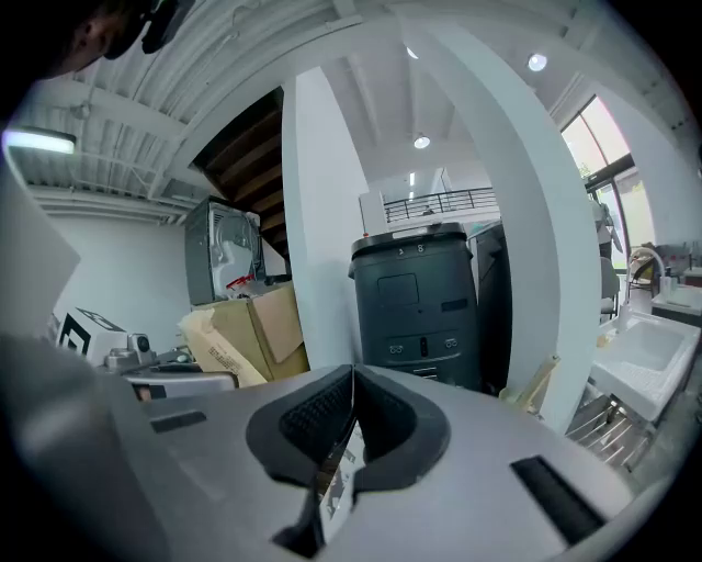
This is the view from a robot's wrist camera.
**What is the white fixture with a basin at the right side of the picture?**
A sink

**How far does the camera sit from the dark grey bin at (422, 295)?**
62.6 cm

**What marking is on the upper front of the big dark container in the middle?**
Light-coloured characters

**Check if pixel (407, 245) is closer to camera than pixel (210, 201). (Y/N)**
Y

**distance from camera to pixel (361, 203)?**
190.4 cm

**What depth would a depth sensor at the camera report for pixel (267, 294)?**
57.1 cm

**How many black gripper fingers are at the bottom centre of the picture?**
Two

